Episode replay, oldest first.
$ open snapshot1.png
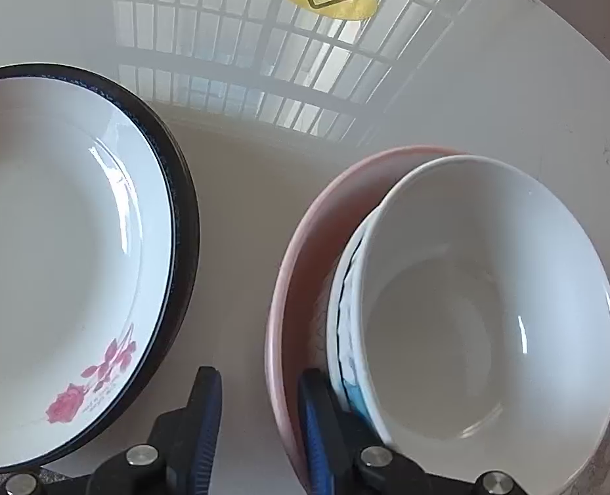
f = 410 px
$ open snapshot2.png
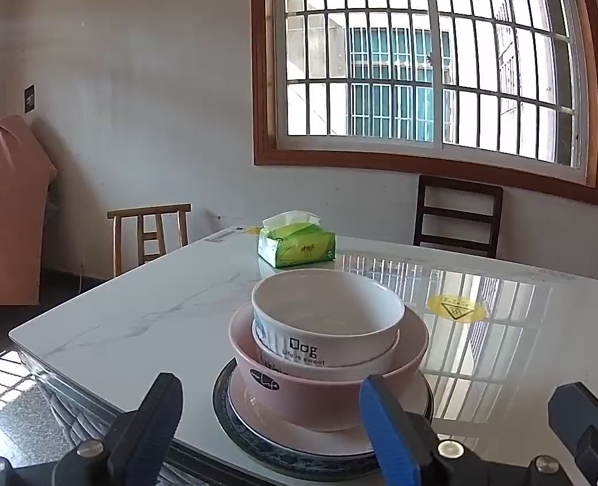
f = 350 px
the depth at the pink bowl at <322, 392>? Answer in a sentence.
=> I'd say 19 centimeters.
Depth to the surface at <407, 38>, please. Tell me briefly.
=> Somewhere near 134 centimeters.
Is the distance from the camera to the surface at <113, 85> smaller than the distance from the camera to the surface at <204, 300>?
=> No.
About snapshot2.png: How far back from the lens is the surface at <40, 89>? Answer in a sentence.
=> That's 182 centimeters.
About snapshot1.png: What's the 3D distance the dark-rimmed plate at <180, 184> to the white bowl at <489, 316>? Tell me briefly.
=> Roughly 15 centimeters.
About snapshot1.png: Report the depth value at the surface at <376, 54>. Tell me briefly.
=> 28 centimeters from the camera.
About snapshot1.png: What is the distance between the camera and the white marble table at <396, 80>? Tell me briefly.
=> Maybe 27 centimeters.
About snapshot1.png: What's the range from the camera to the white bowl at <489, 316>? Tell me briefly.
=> Estimated at 17 centimeters.
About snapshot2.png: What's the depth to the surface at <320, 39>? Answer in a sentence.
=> It's about 147 centimeters away.
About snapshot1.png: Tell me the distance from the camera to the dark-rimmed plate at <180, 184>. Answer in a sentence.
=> The dark-rimmed plate at <180, 184> sits about 16 centimeters away.
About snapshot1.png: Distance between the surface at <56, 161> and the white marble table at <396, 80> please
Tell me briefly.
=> Roughly 23 centimeters.
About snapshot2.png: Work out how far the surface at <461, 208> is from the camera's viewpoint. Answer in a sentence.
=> It's roughly 127 centimeters from the lens.
